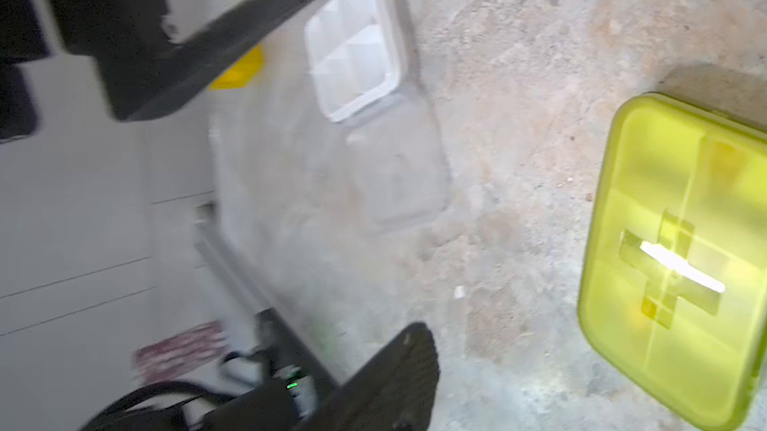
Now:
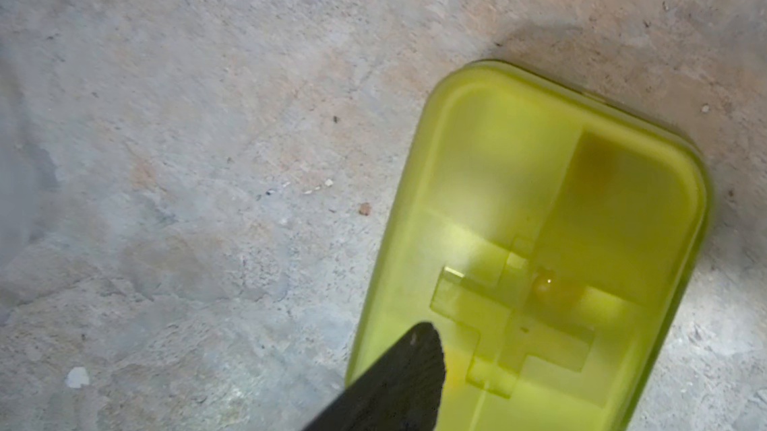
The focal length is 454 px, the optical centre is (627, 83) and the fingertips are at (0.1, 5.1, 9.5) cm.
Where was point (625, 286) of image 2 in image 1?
[749, 256]
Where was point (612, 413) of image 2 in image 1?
[747, 356]
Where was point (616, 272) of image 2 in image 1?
[742, 245]
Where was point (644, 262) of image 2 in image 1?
[761, 240]
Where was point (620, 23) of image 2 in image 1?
[741, 58]
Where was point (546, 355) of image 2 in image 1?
[690, 298]
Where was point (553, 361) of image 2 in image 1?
[695, 303]
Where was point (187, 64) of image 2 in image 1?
[503, 109]
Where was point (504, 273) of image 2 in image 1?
[666, 240]
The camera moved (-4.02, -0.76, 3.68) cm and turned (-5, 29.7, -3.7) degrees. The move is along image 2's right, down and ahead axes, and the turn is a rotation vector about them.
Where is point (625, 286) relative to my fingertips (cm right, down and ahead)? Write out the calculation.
Same point in image 1: (749, 256)
Lens distortion: small
Without the rotation = (749, 256) rotated by (5, -29.7, 3.7) degrees = (498, 212)
Parallax in x = 498 − 625 = -127 px
Pixels from centre = 498 − 627 = -129 px
Depth = (focal length × move right − pixels from centre × move ahead) / parallax = (454 × (-4.02) − (-129) × 3.68) / (-127) = (-1825.08 − (-474.72)) / (-127) = -1350.36 / (-127) = 10.6 cm
Right of the camera ≈ 0.0 cm
Down from the camera ≈ 4.5 cm
From the fingertips = (right, down, depth) − fingertips = (0.0, 4.5, 10.6) − (0.1, 5.1, 9.5) = (-0.1, -0.6, 1.1) cm
Between the fingers? maybe
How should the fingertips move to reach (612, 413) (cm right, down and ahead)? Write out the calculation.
Same point in image 1: (747, 356)
Lens distortion: small
Without the rotation = (747, 356) rotated by (5, -29.7, 3.7) degrees = (490, 306)
Parallax in x = 490 − 612 = -122 px
Pixels from centre = 490 − 627 = -137 px
Depth = (focal length × move right − pixels from centre × move ahead) / parallax = (454 × (-4.02) − (-137) × 3.68) / (-122) = (-1825.08 − (-504.16)) / (-122) = -1320.92 / (-122) = 10.8 cm
Right of the camera ≈ -0.3 cm
Down from the camera ≈ 7.3 cm
From the fingertips = (right, down, depth) − fingertips = (-0.3, 7.3, 10.8) − (0.1, 5.1, 9.5) = (-0.4, 2.2, 1.3) cm
Between the fingers? no
